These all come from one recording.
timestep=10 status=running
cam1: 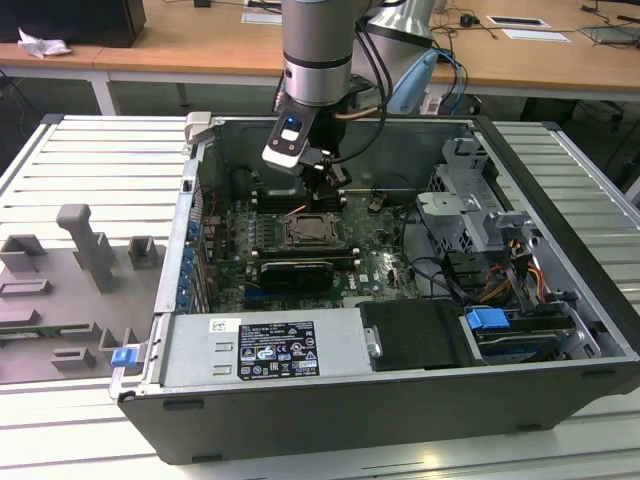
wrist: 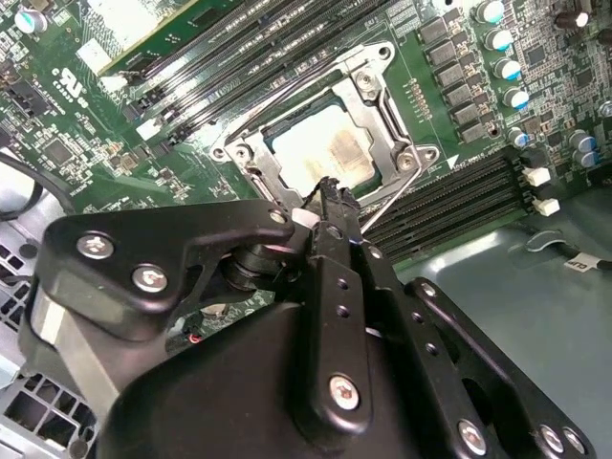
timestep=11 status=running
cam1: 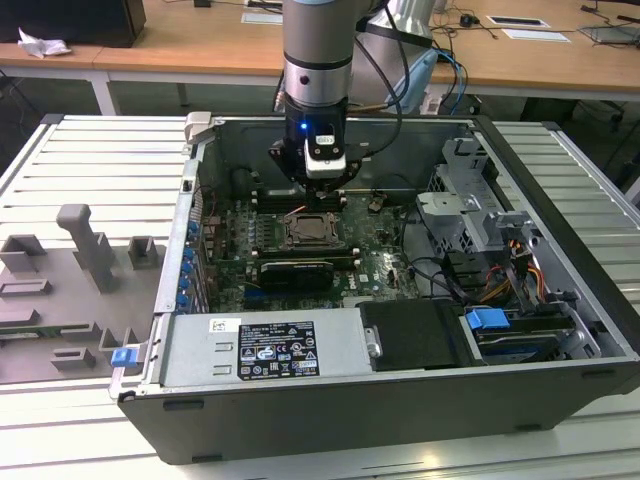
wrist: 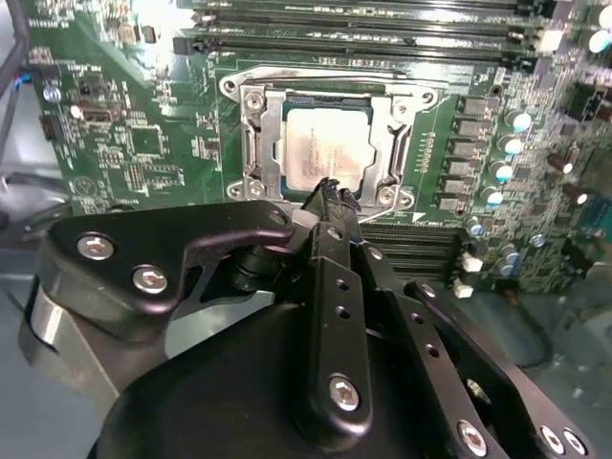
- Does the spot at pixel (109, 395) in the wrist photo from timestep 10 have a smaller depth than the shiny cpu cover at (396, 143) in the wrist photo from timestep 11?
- yes
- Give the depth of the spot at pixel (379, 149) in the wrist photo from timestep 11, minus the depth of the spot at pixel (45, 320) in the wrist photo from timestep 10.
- 11.8 cm
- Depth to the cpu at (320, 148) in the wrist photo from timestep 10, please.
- 18.7 cm
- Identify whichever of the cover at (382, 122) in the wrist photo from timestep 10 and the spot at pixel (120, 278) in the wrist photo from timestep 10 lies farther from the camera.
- the cover at (382, 122) in the wrist photo from timestep 10
